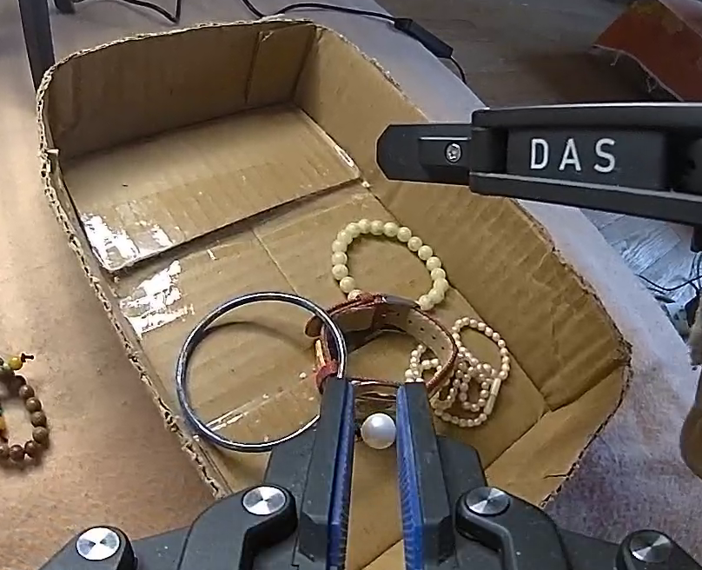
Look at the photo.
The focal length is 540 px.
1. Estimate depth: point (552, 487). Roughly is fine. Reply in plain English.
It's about 16cm away.
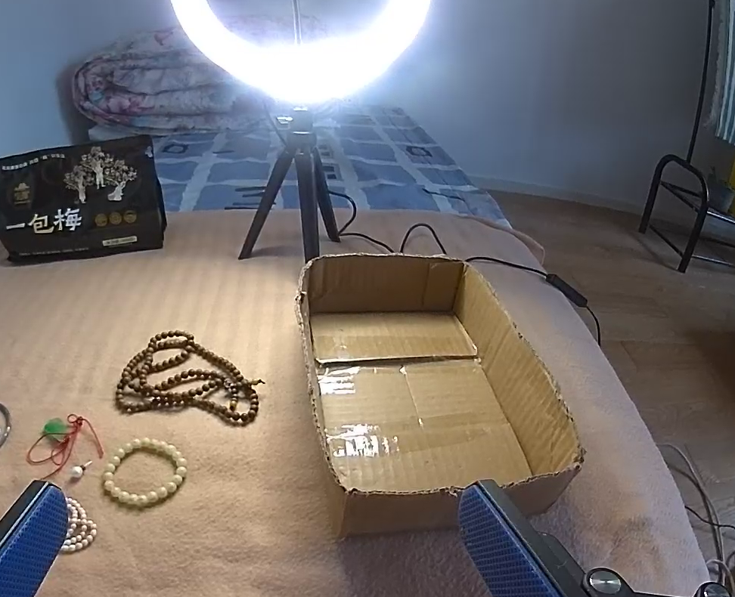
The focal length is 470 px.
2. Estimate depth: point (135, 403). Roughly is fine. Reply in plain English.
It's about 34cm away.
